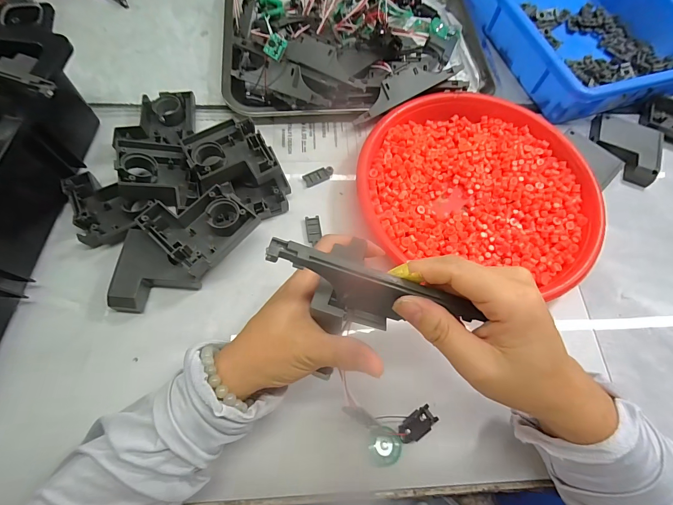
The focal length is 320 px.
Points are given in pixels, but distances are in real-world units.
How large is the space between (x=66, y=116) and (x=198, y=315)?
23.9 centimetres

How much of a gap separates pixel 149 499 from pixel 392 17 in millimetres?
594

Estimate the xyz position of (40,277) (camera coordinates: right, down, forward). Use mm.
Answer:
(-281, 24, 306)

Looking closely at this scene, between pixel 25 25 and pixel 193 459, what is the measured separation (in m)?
0.58

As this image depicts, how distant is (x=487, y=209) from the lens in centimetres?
34.8

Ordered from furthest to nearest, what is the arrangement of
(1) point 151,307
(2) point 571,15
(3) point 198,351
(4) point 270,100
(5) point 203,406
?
(2) point 571,15 → (4) point 270,100 → (1) point 151,307 → (3) point 198,351 → (5) point 203,406

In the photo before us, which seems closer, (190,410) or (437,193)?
(190,410)

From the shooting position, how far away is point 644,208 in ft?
1.25

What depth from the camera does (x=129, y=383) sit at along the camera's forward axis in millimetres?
279

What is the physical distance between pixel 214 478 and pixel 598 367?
35.9 centimetres

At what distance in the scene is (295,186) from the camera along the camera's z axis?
362 millimetres

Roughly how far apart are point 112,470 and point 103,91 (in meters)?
0.42

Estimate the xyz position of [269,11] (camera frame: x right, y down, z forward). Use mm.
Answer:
(-82, -296, 396)

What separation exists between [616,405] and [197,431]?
0.856 feet

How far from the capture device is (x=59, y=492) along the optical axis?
0.20m

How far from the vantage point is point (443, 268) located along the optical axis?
0.17m

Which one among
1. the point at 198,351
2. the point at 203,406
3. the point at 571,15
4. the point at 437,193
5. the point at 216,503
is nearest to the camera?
the point at 203,406

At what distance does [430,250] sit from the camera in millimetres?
321

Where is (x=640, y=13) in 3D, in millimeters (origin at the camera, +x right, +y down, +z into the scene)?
(451, -354, 478)

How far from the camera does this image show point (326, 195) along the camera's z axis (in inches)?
14.20

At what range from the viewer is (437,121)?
39.9 cm

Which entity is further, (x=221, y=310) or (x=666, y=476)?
(x=221, y=310)

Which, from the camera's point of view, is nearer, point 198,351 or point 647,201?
point 198,351
